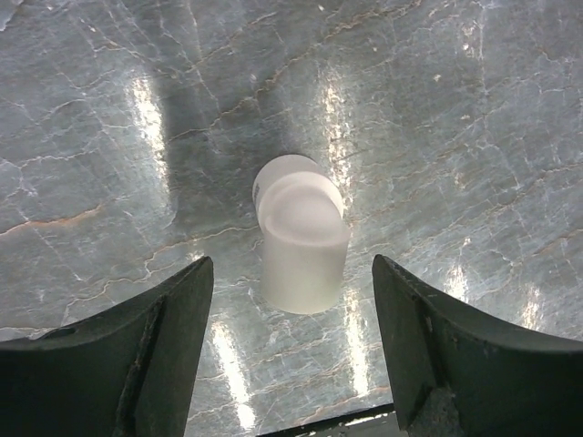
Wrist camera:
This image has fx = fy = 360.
pixel (231, 269) depth from viewpoint: 7.4 in
sensor-to-pixel (197, 391) distance: 8.6 in
distance between pixel (197, 391) and pixel (12, 182): 6.0 in
farther item, pixel (546, 142) vs pixel (241, 147): pixel (546, 142)
viewer distance to pixel (222, 365): 8.4 in
true distance pixel (241, 147) to pixel (231, 269): 2.6 in
